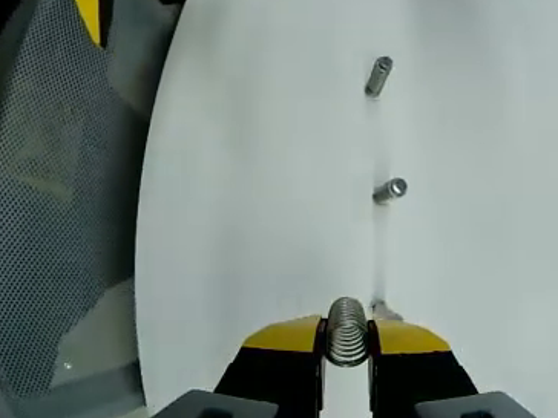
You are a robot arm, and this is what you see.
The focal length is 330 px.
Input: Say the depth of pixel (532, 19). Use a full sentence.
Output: In camera coordinates, pixel (532, 19) has a depth of 12.1 inches.
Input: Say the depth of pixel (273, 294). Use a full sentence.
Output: In camera coordinates, pixel (273, 294) has a depth of 11.3 inches.
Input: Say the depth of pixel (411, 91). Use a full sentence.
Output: In camera coordinates, pixel (411, 91) has a depth of 11.9 inches.
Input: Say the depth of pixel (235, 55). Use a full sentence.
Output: In camera coordinates, pixel (235, 55) has a depth of 12.4 inches.
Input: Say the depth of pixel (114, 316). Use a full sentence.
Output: In camera coordinates, pixel (114, 316) has a depth of 11.2 inches.
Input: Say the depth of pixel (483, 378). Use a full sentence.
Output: In camera coordinates, pixel (483, 378) has a depth of 10.3 inches.
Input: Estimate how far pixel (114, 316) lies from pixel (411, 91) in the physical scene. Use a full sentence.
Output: Taking depth into account, pixel (411, 91) and pixel (114, 316) are 15.2 inches apart.
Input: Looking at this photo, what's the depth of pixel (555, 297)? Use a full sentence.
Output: The estimated depth of pixel (555, 297) from the camera is 10.4 inches.
